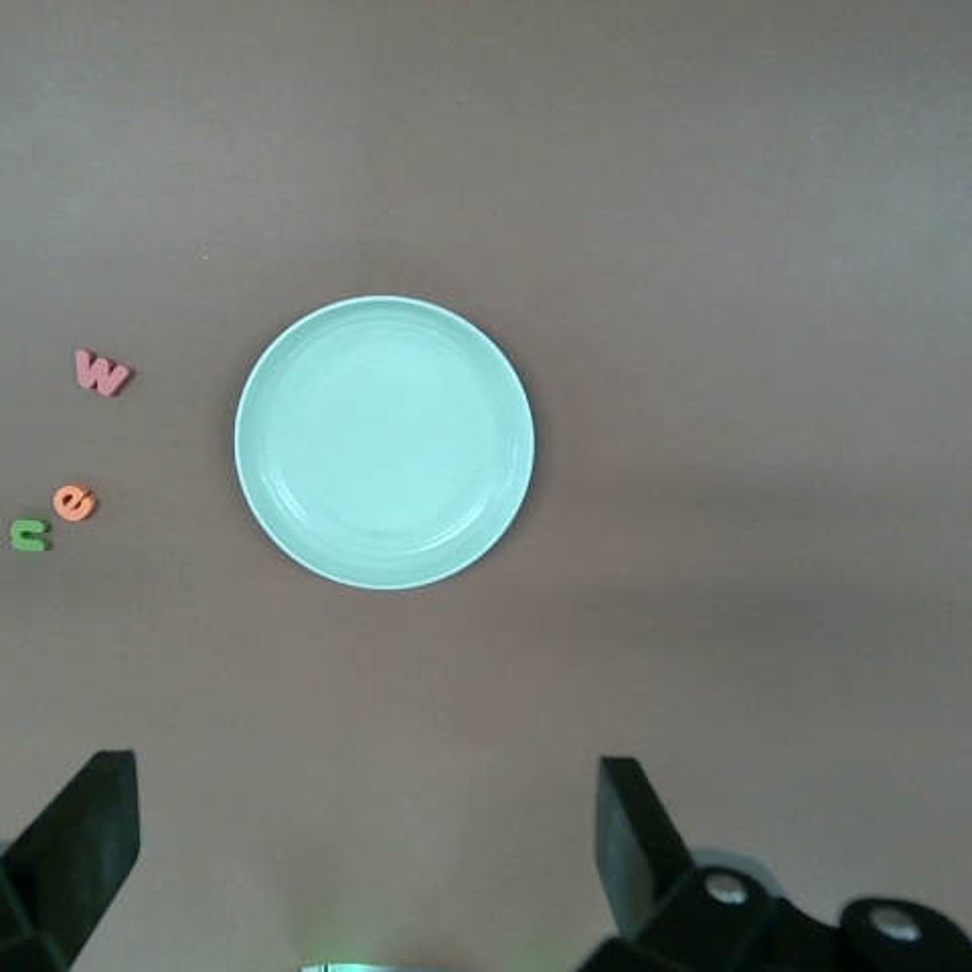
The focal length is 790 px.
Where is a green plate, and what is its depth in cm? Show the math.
Location: (383, 440)
Endpoints: (233, 443), (535, 443)
Size in pixels = 535 − 233 = 302 px
Real size ≈ 20.0 cm
Depth = focal length × real size / size in pixels = 790 × 20.0 / 302 = 52.3 cm
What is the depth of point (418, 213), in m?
0.508
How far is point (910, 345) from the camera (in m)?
0.524
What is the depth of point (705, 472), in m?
0.547
